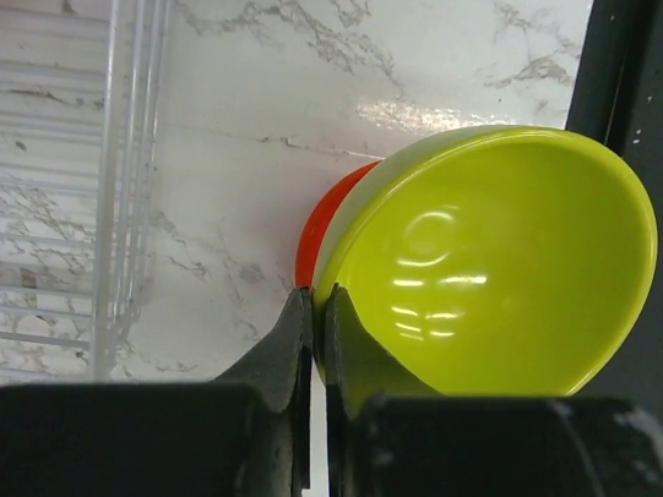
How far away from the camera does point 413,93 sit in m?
0.281

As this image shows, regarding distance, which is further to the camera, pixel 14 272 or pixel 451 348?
pixel 14 272

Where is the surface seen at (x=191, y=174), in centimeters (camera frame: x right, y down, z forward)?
(-8.3, -4.4, 28.3)

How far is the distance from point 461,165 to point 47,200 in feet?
0.807

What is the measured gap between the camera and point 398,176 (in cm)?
12.3

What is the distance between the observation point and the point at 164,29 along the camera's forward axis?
274 mm

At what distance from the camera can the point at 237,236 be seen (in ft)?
0.943

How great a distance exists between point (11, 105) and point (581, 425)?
33.3 cm

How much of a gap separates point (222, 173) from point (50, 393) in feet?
0.846

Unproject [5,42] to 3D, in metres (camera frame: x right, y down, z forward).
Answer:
(-0.190, -0.121, 0.273)

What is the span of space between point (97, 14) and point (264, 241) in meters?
0.164

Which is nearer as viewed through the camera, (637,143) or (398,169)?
(398,169)

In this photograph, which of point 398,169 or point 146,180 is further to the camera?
point 146,180

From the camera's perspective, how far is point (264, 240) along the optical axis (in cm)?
28.8

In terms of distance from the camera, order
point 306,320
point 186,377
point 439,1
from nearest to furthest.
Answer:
1. point 306,320
2. point 439,1
3. point 186,377

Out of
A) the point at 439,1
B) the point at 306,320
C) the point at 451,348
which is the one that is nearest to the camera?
the point at 306,320

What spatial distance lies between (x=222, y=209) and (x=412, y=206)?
146 mm

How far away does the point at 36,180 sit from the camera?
28.1 cm

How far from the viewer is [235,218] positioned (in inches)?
11.26

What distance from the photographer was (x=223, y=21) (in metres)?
0.274

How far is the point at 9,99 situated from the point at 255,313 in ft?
0.633

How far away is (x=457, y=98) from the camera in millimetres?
281

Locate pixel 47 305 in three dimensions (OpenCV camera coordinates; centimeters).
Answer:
(-17.4, 3.5, 29.0)
